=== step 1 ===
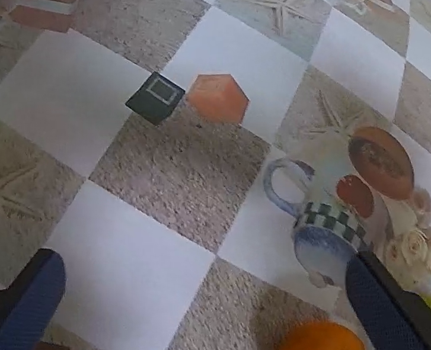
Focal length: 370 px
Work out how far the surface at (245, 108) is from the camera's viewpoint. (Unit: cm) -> Roughly 18.2 cm
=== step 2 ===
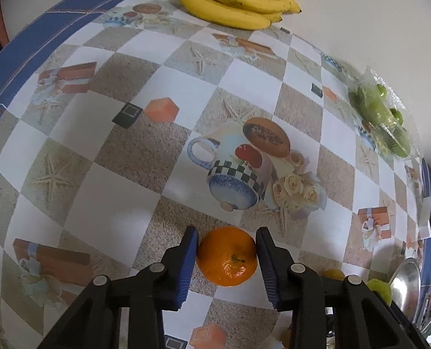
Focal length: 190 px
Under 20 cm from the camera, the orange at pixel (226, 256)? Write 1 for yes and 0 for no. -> 1
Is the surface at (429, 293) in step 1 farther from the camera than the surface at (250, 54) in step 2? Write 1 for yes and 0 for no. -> 0
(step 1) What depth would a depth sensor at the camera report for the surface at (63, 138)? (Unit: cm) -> Roughly 15.3 cm
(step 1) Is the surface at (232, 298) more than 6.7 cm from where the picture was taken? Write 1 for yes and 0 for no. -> 1
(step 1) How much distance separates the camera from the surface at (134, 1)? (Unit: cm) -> Roughly 18.3 cm
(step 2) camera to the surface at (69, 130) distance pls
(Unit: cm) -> Roughly 13.8 cm
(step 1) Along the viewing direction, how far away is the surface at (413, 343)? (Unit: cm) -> Roughly 7.3 cm
